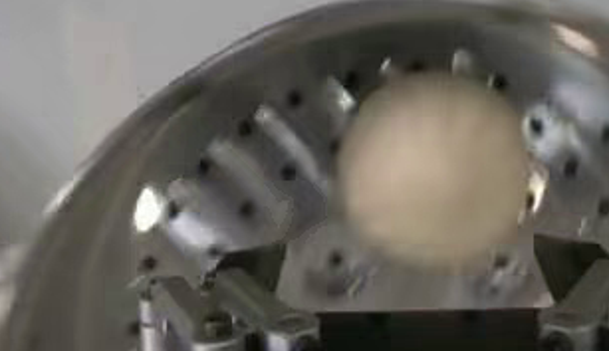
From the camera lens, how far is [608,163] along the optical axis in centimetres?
27.5

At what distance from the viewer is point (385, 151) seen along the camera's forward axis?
23.9 centimetres

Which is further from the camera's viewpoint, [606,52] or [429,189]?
[429,189]

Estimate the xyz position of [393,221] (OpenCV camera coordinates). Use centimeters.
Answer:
(3.3, 1.6, 24.1)

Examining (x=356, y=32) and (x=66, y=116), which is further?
(x=66, y=116)

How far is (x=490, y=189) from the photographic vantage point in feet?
0.778

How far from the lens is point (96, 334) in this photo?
286 mm

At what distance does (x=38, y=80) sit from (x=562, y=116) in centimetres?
31.2

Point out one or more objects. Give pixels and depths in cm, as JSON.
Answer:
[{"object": "bun", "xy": [433, 171], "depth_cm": 23.3}]

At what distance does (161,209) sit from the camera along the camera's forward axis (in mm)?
282

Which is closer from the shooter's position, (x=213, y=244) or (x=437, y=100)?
(x=437, y=100)

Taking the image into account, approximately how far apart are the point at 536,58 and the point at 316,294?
0.138m

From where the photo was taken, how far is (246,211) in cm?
28.2

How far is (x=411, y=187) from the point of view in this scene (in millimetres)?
235

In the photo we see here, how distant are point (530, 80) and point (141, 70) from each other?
0.248m

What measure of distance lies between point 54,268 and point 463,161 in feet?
0.463

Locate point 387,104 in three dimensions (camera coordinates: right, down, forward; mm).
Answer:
(32, -27, 248)

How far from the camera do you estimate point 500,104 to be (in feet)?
0.810
